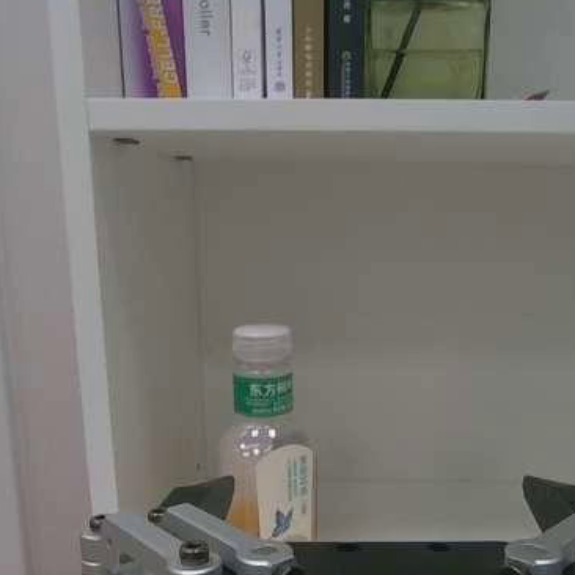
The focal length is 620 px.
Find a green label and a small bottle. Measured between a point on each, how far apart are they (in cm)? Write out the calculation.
Green label: at (260, 396), depth ≈ 40.9 cm
Small bottle: at (267, 454), depth ≈ 40.6 cm
Difference in the image plane ≈ 3.8 cm
Depth difference = 40.9 - 40.6 = 0.3 cm
Distance = √(difference in the image plane² + depth difference²) = √(3.8² + 0.3²) = 3.8 cm
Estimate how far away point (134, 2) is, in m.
0.397
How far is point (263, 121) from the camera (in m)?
0.355
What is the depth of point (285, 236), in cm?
60.3
